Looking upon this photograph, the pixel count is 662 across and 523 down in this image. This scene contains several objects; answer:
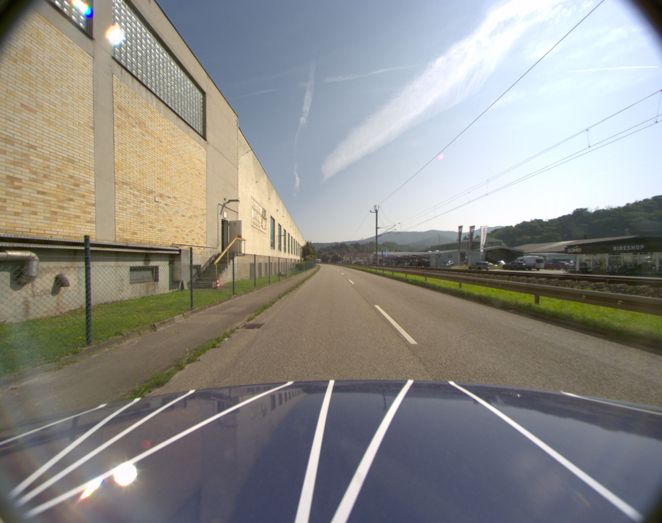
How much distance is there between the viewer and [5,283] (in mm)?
4827

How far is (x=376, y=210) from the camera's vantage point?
4351 centimetres

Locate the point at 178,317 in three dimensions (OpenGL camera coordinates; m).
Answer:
(-4.21, -1.46, -6.35)

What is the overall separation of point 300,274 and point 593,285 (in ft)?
77.7

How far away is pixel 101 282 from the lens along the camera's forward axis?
6.76 meters

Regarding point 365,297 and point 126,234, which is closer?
point 126,234

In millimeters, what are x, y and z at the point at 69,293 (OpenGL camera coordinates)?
(-6724, -744, -5942)

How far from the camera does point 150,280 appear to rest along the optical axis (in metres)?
8.61

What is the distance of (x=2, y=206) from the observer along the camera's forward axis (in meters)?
4.78

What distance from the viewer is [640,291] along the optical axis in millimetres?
7802

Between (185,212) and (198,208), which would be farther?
(198,208)

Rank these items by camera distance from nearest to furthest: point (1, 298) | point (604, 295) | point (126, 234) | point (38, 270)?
point (1, 298), point (38, 270), point (126, 234), point (604, 295)

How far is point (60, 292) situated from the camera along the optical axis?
5.61 meters

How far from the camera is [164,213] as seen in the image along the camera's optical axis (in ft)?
29.8

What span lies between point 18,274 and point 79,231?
1.59 m

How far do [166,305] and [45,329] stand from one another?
2.78 meters

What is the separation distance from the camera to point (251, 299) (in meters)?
10.2

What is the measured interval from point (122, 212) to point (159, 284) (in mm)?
2830

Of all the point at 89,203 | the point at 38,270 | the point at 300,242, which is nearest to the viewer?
the point at 38,270

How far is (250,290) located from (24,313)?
7053 mm

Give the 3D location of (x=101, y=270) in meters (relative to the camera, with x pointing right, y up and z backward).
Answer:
(-6.69, -0.18, -6.72)

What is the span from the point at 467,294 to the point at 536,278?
6.19 m

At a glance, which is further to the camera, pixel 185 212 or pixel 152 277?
pixel 185 212
